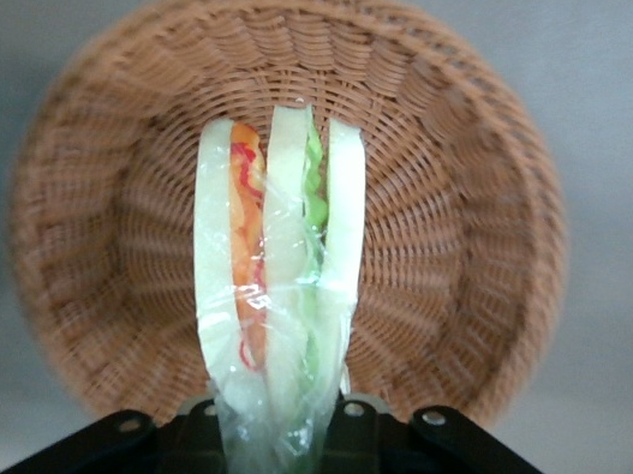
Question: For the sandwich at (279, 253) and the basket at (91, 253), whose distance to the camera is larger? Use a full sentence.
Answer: From the camera's viewpoint, the farther of the sandwich at (279, 253) and the basket at (91, 253) is the basket.

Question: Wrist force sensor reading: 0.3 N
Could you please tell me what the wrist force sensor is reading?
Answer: The wrist force sensor is reading 0.3 N.

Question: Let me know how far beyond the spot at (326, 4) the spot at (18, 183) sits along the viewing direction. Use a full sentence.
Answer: The offset in depth of the spot at (18, 183) relative to the spot at (326, 4) is 4.9 cm.

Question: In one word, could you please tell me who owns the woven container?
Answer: Unknown

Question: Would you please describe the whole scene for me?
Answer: A black gripper is at the bottom of the view, with a sandwich in clear plastic wrap between its fingers. Behind the sandwich is a round, brown woven basket on a plain grey surface.

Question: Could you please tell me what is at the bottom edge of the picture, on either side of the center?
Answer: Black gripper fingers

